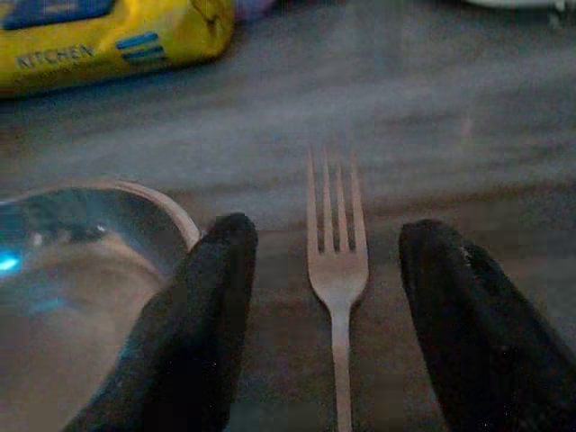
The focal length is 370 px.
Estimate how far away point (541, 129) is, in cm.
16.3
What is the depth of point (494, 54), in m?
0.216
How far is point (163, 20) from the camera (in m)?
0.269
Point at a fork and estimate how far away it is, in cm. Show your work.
Location: (337, 272)
Endpoints: (314, 291), (364, 288)
Span in the image = √((364 - 314)² + (291 - 288)²) = 50 px
Physical span ≈ 1.6 cm
Distance = focal length × physical span / span in the image = 370 × 1.6 / 50 = 11.8 cm
